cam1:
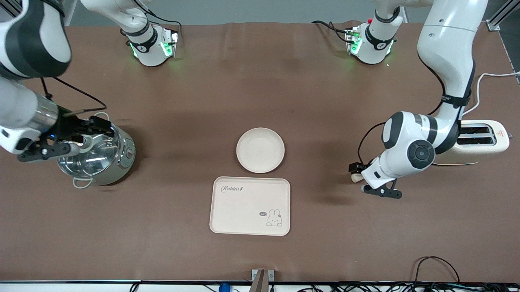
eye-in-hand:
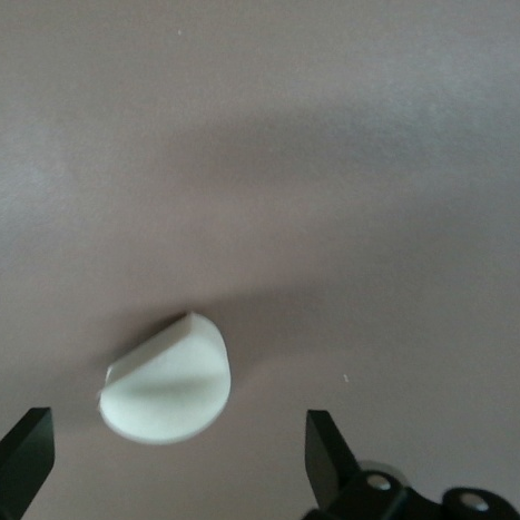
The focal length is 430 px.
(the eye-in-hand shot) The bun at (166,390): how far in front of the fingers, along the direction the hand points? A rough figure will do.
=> Around 0.04 m.
